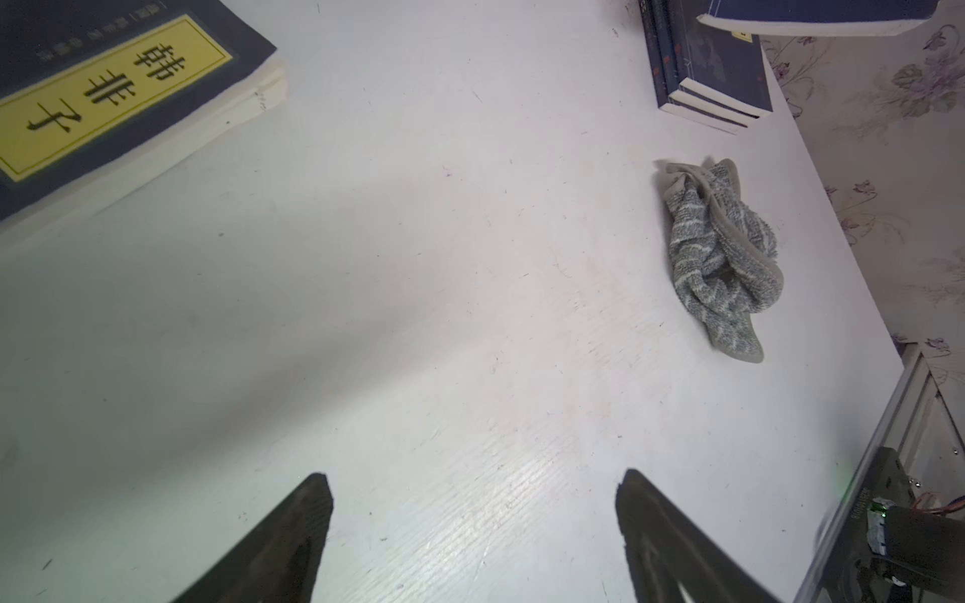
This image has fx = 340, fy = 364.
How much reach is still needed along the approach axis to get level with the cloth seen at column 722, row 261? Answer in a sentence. Ignoring sideways offset, the cloth seen at column 722, row 261 is ahead of the fingertips along the gripper's axis by 20.3 centimeters.
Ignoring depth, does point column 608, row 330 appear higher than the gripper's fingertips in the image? Yes.
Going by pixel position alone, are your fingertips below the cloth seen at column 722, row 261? Yes.
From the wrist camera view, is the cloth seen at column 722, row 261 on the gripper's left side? no
